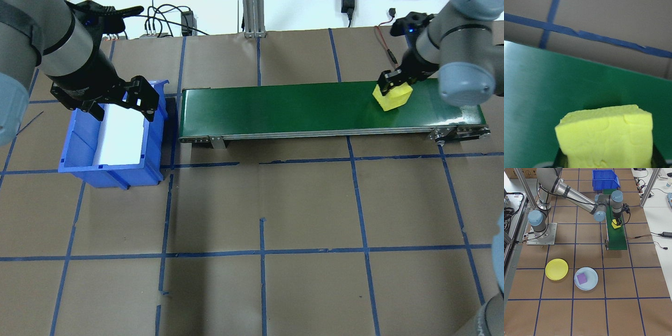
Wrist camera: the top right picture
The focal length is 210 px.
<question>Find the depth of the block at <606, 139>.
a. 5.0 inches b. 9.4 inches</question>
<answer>a. 5.0 inches</answer>
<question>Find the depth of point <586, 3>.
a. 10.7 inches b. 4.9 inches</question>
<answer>a. 10.7 inches</answer>
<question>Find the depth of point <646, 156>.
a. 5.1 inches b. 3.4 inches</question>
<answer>a. 5.1 inches</answer>
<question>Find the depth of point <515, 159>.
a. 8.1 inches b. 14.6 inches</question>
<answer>a. 8.1 inches</answer>
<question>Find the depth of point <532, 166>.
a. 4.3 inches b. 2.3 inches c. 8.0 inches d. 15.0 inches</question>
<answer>c. 8.0 inches</answer>
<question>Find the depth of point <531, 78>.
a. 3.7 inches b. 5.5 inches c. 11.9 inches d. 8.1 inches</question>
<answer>d. 8.1 inches</answer>
